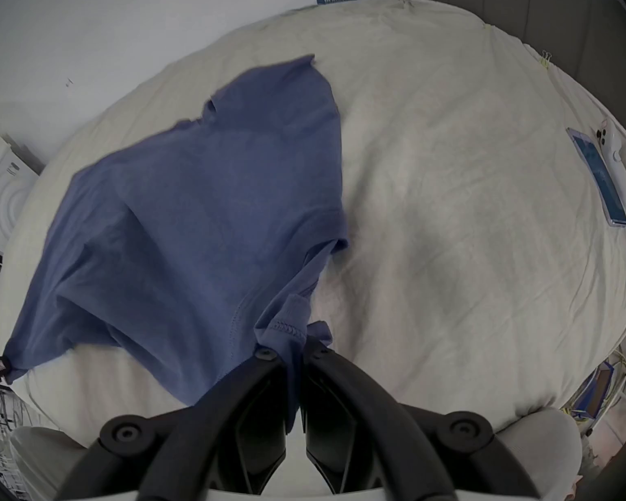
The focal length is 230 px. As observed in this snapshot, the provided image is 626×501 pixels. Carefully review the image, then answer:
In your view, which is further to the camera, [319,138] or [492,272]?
[319,138]

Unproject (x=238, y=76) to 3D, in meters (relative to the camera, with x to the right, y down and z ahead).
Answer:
(-0.111, -0.267, 0.276)

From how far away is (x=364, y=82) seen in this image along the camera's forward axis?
0.242 meters

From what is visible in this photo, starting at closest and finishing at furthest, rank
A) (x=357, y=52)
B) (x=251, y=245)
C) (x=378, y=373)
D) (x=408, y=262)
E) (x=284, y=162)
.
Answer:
(x=378, y=373), (x=408, y=262), (x=251, y=245), (x=284, y=162), (x=357, y=52)

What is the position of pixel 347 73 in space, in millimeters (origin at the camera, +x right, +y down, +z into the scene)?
(52, -244, 257)

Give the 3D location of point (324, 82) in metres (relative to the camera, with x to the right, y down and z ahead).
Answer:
(0.018, -0.211, 0.242)

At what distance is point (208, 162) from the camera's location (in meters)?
0.228

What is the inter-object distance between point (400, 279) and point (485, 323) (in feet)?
0.243

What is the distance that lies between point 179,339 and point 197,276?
2.27 inches

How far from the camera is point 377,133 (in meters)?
0.204

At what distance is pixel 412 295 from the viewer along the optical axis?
148 mm

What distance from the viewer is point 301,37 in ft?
1.198

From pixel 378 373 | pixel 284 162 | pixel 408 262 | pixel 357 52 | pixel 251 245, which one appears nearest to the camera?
pixel 378 373

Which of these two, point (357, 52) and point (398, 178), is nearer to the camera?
point (398, 178)

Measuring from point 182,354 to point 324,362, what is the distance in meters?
0.147

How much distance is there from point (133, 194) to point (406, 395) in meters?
0.350

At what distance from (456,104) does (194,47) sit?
1.029 meters

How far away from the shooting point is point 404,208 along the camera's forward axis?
0.172 metres

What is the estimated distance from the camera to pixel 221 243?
0.614 feet

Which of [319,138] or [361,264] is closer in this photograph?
[361,264]

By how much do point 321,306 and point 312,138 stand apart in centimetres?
15.6

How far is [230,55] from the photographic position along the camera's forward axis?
40.1 centimetres

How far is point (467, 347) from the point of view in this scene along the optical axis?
0.129 metres
